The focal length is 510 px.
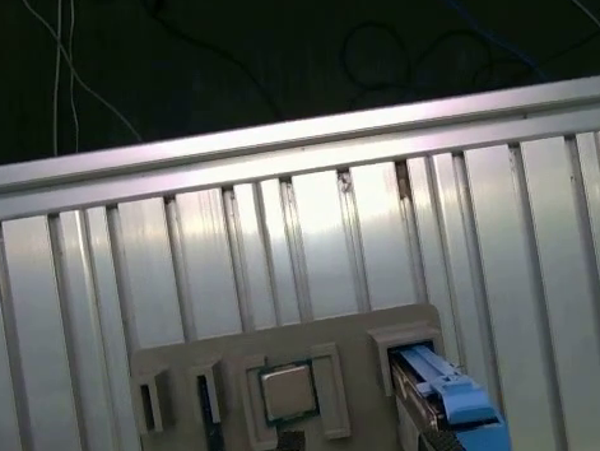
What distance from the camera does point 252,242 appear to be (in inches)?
13.70

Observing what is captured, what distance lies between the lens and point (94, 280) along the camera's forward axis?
0.35 m

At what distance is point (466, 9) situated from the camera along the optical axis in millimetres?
1203

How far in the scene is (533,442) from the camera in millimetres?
326

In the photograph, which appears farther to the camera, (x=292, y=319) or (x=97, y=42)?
(x=97, y=42)

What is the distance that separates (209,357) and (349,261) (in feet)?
0.37

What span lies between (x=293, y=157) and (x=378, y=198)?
6.5 cm

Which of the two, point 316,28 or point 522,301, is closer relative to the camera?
point 522,301

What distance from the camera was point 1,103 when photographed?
124.6cm

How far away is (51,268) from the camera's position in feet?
1.15

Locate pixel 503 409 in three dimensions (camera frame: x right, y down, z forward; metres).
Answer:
(0.140, 0.126, 0.330)

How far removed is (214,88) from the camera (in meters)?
1.21

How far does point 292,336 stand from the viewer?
33.1 cm

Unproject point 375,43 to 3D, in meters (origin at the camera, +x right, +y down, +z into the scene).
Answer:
(0.177, -0.424, 1.202)

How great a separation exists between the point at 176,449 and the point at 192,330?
78 mm

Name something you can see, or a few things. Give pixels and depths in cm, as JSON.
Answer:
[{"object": "disk", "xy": [456, 409], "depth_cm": 17.5}, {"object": "small chip", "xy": [289, 390], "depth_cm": 31.9}, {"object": "grey holder", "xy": [176, 361], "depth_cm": 33.4}]

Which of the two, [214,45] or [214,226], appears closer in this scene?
[214,226]

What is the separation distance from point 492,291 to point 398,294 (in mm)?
65
